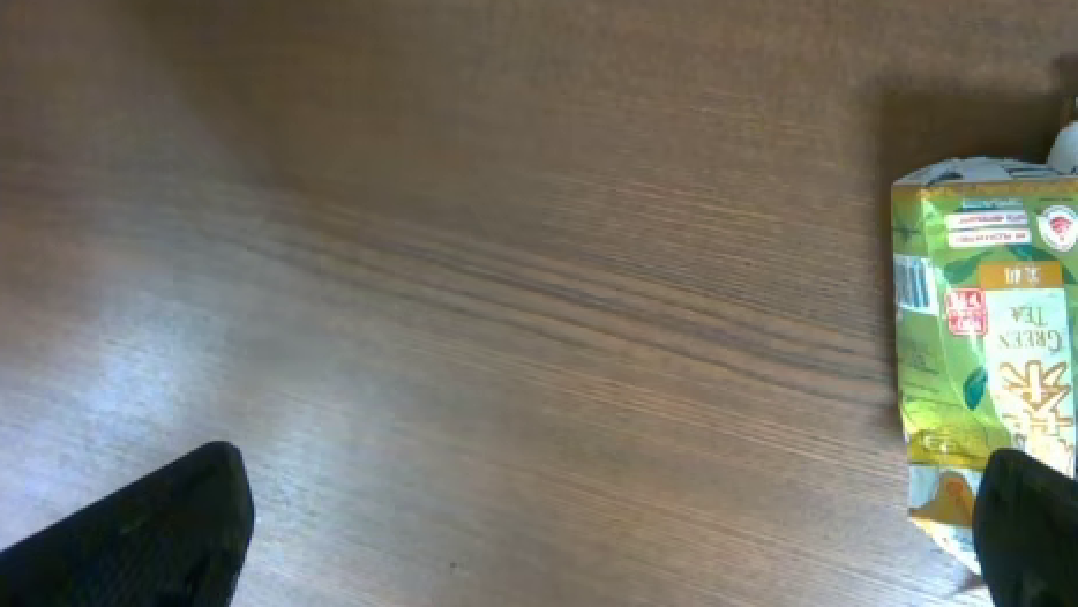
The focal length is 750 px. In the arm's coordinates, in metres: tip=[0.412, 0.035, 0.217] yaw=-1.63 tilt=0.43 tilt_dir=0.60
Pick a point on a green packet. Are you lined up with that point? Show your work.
Green packet: pixel (989, 213)
Spot straight below the gripper: (760, 250)
Error right in the image ≈ 0.076 m
Error up in the image ≈ 0.022 m
Image right, in the arm's axes = (cos(yaw), sin(yaw)) = (cos(-1.63), sin(-1.63)) = (-0.059, -0.998)
Image up, in the arm's axes = (-sin(yaw), cos(yaw)) = (0.998, -0.059)
Move = error right × image right + error up × image up = 0.076 × (-0.059, -0.998) + 0.022 × (0.998, -0.059) = (0.017, -0.077) m
Goal = tip + move = (0.412, 0.035) + (0.017, -0.077) = (0.429, -0.042) m
Length of the move = √(0.017² + (-0.077)²) = 0.079 m
Lined up (within 0.02 m)? 0.079 ≥ 0.02, so no
